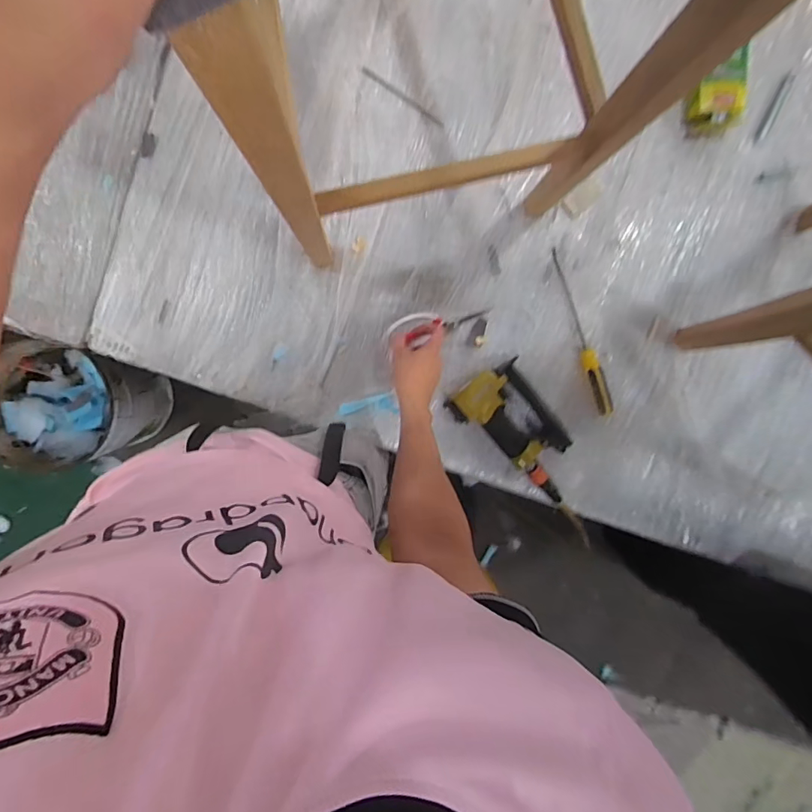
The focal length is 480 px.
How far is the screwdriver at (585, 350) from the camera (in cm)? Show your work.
Opposite edges: (551, 254), (611, 415)
Real span across the view ≈ 28.5 cm
Span in the image = sqrt((611 - 551)^2 + (415 - 254)^2) = 172 px
Depth = focal length * real span / span in the image = 480 * 28.5 / 172 = 79.5 cm
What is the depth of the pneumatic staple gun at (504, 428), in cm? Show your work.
Opposite edges: (468, 379), (562, 504)
Real span across the view ≈ 26.1 cm
Span in the image = sqrt((562 - 468)^2 + (504 - 379)^2) = 156 px
Depth = focal length * real span / span in the image = 480 * 26.1 / 156 = 80.3 cm
